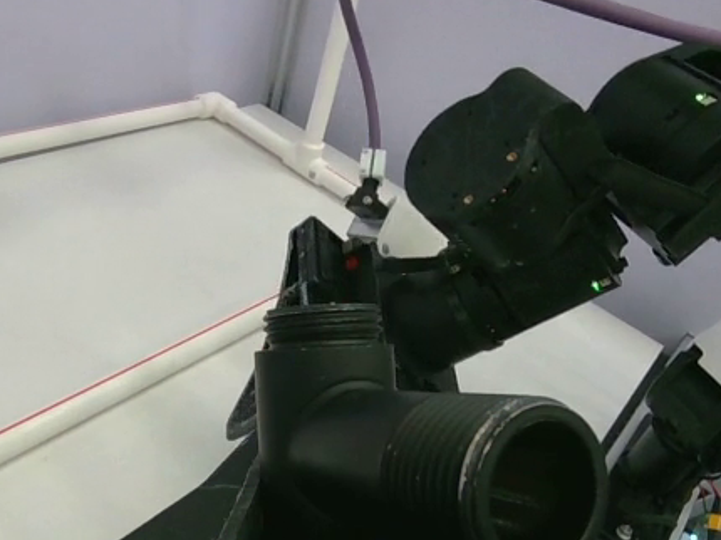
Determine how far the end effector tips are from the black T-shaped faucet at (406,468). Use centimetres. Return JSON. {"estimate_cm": 7.2}
